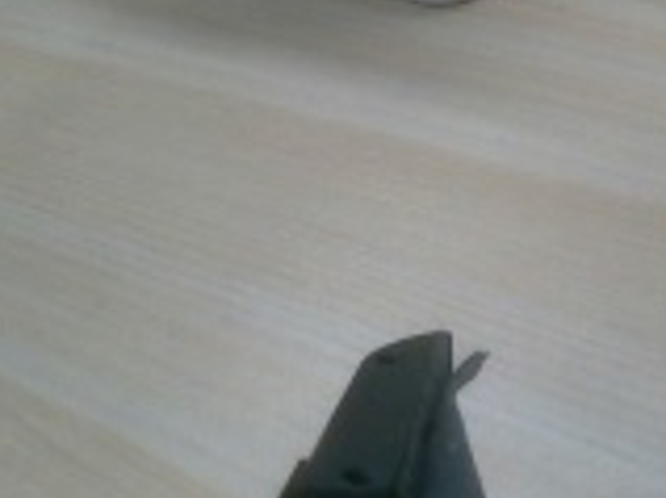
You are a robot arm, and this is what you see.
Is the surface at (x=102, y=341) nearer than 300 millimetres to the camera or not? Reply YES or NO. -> YES
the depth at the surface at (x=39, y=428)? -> approx. 186 millimetres
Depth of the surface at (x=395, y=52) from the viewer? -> approx. 218 millimetres
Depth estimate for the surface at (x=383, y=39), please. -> approx. 223 millimetres
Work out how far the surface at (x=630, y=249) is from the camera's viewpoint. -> approx. 158 millimetres
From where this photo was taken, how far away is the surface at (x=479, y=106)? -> approx. 196 millimetres
